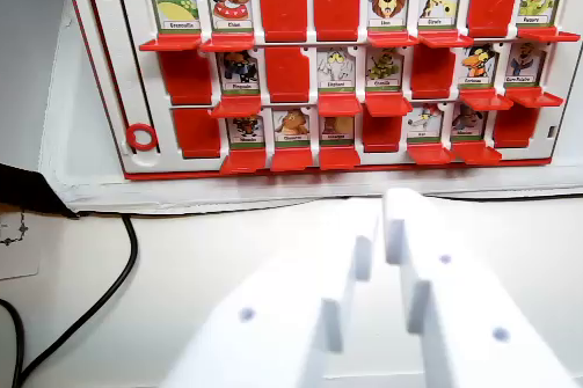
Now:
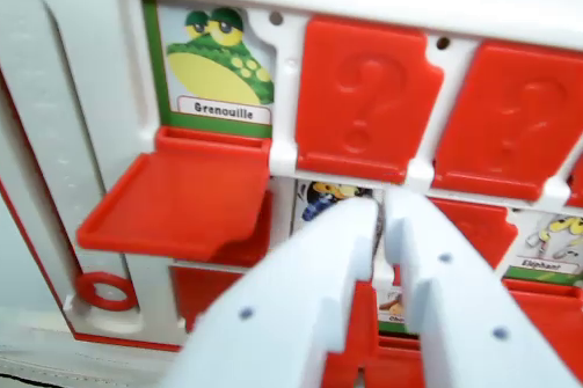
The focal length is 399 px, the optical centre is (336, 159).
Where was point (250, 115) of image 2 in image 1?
[192, 25]
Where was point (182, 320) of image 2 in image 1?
[180, 150]
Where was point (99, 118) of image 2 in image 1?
[135, 30]
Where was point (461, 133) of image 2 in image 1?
[267, 14]
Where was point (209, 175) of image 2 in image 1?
[178, 41]
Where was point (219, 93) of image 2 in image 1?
[178, 17]
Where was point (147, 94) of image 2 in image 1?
[152, 19]
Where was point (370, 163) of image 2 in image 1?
[239, 33]
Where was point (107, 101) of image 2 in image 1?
[138, 22]
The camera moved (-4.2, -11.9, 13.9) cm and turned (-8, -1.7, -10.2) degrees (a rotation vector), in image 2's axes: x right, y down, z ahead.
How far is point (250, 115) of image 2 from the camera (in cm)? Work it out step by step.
Same point in image 1: (192, 25)
Lens distortion: small
Corrected for the turn = (192, 25) rotated by (8, 1.7, 10.2) degrees = (229, -63)
Disparity in y = -63 - 115 = -178 px
Pixels from centre = -63 - 159 = -222 px
Depth = (focal length * move down - pixels from centre * move ahead) / disparity = (399 * (-11.9) - (-222) * 13.9) / (-178) = (-4748.1 - (-3085.8)) / (-178) = -1662.3 / (-178) = 9.3 cm
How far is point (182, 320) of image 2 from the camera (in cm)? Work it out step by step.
Same point in image 1: (180, 150)
Lens distortion: small
Corrected for the turn = (180, 150) rotated by (8, 1.7, 10.2) degrees = (200, 68)
Disparity in y = 68 - 320 = -252 px
Pixels from centre = 68 - 159 = -91 px
Depth = (focal length * move down - pixels from centre * move ahead) / disparity = (399 * (-11.9) - (-91) * 13.9) / (-252) = (-4748.1 - (-1264.9)) / (-252) = -3483.2 / (-252) = 13.8 cm
